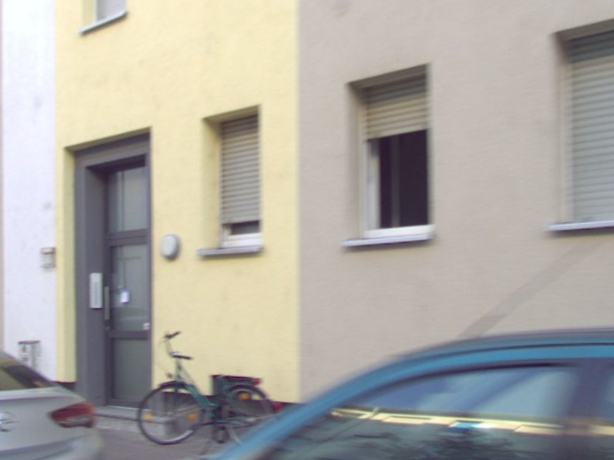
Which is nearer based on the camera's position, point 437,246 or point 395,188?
point 437,246

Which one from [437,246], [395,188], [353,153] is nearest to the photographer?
[437,246]

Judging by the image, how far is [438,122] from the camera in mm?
6650

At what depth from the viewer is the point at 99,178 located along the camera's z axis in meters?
9.49

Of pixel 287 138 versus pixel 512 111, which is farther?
pixel 287 138

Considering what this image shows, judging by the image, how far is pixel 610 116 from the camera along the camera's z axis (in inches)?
231

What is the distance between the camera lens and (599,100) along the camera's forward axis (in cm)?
593

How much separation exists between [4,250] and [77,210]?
58.8 inches

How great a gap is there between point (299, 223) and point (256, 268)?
647 mm

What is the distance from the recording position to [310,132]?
7140mm

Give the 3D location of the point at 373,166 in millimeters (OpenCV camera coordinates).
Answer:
(597, -558, 7185)

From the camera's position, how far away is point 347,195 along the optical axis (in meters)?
6.87

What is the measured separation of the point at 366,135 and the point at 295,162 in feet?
2.26

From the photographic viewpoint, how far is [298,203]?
7.15 meters

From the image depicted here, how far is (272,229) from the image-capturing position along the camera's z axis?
7309 millimetres

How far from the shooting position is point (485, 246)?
240 inches

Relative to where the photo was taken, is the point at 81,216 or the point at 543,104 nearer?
the point at 543,104

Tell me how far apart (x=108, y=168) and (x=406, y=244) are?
4.57 metres

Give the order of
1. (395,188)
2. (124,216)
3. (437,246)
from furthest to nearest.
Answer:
(124,216)
(395,188)
(437,246)

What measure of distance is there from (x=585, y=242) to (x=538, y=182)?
21.9 inches

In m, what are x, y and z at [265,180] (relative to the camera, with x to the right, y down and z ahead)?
(-0.43, -0.48, 7.74)

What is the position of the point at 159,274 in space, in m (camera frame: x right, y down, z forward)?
(-1.62, 0.47, 8.20)

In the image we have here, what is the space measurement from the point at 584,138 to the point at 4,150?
7.48 meters
